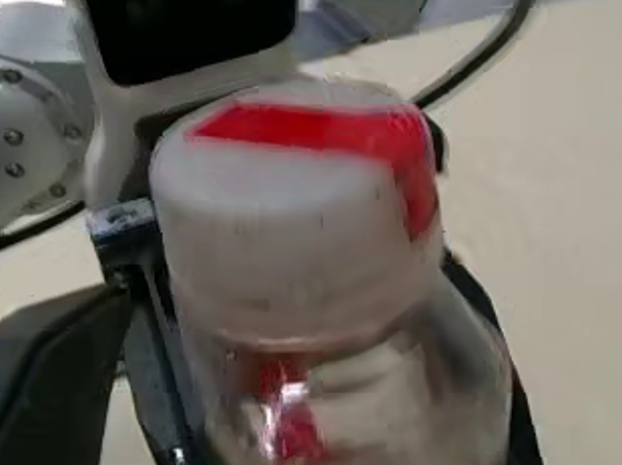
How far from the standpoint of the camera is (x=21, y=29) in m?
0.244

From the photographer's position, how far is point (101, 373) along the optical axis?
0.293 ft

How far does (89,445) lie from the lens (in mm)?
84

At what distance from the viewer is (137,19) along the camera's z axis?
144 millimetres

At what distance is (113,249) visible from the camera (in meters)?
0.171

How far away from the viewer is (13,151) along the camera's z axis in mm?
244

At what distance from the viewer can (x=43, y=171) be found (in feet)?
0.823

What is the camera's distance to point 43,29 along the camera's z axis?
245 mm
